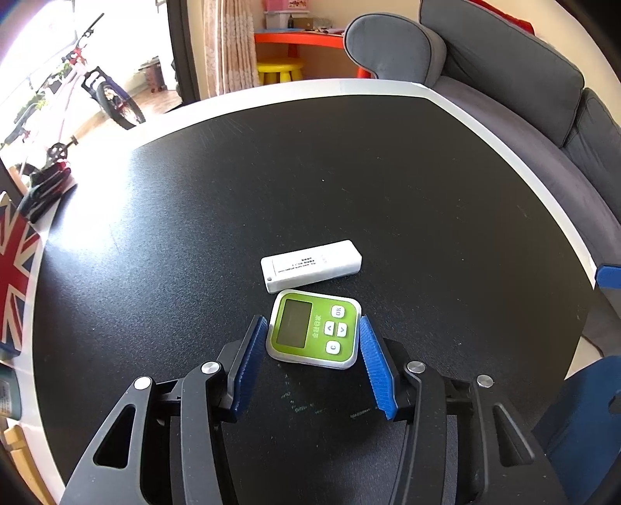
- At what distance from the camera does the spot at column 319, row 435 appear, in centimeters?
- roughly 9.9 cm
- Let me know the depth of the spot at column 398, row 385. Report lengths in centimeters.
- roughly 7.0 cm
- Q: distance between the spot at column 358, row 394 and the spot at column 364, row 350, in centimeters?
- roughly 3.0 cm
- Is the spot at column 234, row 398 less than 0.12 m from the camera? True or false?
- true
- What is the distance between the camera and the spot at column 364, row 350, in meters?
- roughly 0.105 m
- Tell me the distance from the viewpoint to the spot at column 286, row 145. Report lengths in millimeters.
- roughly 212 mm
